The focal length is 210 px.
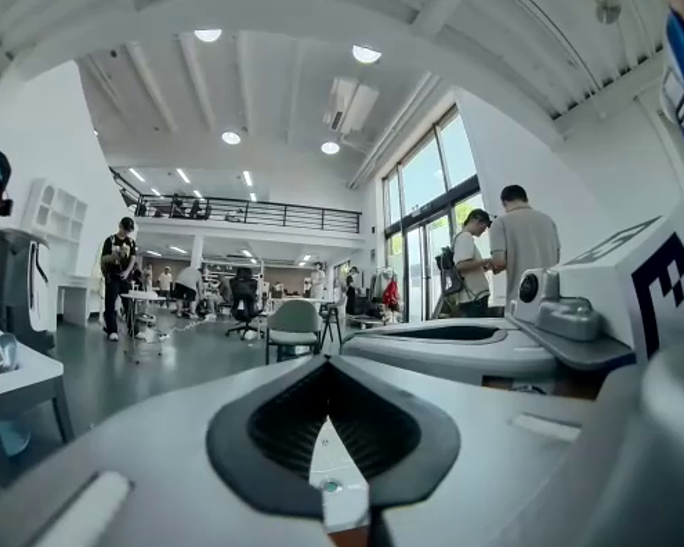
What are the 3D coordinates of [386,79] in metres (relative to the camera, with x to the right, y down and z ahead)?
(1.108, -4.429, 3.614)

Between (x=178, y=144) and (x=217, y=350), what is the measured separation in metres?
6.922

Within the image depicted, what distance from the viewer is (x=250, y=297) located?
3196mm

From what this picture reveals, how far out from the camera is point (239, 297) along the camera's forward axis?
3150 millimetres

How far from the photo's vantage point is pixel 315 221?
654.5 cm

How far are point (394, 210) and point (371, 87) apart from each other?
10.296 ft

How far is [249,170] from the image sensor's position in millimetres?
5870

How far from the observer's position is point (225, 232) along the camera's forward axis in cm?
546.6

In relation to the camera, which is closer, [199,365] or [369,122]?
[199,365]

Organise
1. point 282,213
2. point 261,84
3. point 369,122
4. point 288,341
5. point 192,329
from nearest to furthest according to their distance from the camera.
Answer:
point 288,341
point 192,329
point 261,84
point 369,122
point 282,213

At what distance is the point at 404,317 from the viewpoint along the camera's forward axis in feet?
16.191

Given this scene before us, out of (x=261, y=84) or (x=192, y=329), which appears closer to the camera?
(x=192, y=329)

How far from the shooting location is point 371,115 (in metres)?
4.769

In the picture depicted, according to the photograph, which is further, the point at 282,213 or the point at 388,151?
the point at 282,213

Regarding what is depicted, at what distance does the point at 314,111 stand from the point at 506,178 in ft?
16.648

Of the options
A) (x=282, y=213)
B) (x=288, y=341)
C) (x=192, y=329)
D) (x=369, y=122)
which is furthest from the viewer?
(x=282, y=213)

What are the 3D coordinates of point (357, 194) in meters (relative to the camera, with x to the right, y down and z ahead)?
(0.555, -2.775, 6.961)

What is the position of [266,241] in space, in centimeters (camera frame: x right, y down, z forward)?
(-227.5, -96.0, 593.4)

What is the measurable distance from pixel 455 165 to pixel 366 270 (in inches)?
152.85

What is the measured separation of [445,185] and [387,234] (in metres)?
2.336

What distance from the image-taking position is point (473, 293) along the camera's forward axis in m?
1.437

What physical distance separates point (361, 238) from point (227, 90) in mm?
5986

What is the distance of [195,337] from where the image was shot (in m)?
2.745
